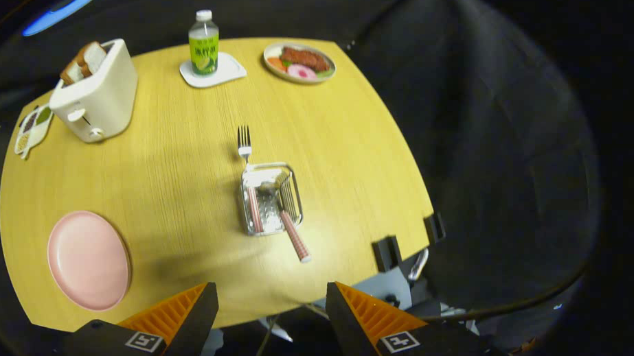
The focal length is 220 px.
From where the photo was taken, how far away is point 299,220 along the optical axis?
29.8 cm

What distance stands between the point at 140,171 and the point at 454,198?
1192 mm

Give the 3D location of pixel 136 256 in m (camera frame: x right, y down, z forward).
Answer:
(-0.295, 0.143, 0.261)

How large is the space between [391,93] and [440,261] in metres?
1.089

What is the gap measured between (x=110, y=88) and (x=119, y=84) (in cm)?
5.1

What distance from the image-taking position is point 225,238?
33.2 cm

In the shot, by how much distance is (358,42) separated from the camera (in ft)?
2.995

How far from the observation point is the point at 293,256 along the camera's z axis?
0.362m

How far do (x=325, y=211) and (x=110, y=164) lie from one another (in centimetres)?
43.3

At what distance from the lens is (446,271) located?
108.6 centimetres

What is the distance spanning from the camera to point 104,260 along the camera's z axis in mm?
223

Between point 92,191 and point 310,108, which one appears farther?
point 310,108

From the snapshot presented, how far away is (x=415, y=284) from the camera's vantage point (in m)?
1.279

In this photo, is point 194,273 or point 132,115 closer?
point 194,273

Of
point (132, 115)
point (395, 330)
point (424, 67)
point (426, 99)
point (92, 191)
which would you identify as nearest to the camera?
point (395, 330)

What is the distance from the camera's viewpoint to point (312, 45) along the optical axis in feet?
2.119

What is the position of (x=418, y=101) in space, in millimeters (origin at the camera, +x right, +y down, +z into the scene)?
(476, -405, 903)

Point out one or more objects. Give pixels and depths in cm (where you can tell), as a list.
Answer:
- wire cutlery holder (272, 199)
- plate (88, 260)
- toaster (96, 91)
- fork (245, 146): 35.9 cm
- counter (174, 173): 33.9 cm
